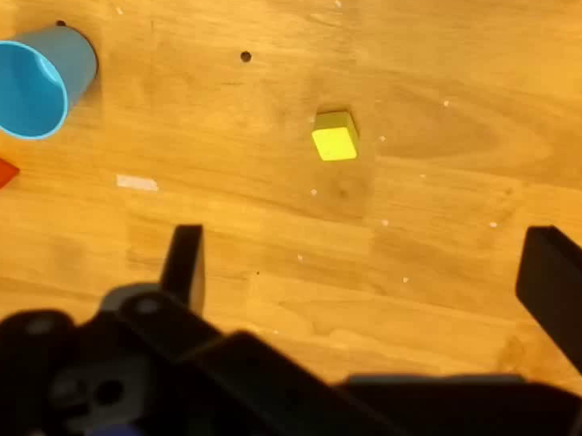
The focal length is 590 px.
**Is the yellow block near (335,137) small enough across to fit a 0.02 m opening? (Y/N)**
N.

